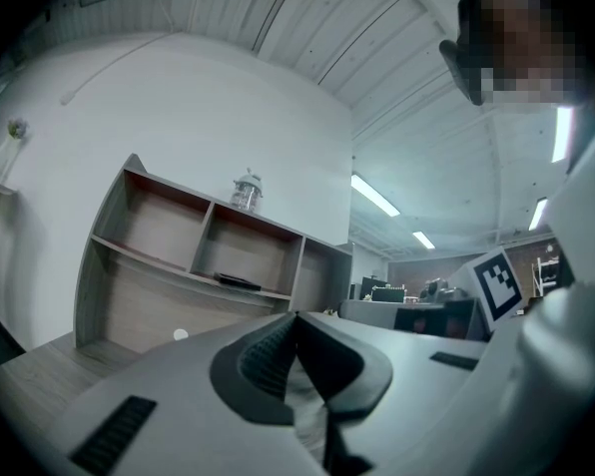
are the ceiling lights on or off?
they're on.
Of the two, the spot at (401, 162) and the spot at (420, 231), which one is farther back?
The spot at (420, 231)
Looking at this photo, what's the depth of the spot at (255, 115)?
About 65.3 cm
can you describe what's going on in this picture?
it's a wide fisheye view of an office-like room, with a greyish wood shelf unit standing on a desk against a white wall. a clear container sits on top of the unit and a dark flat object lies in one of its compartments. the gripper fills the foreground, and desks and a black and white square marker show up on the right.
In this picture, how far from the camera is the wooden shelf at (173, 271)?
About 30.2 cm
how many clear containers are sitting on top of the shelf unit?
there's just one.
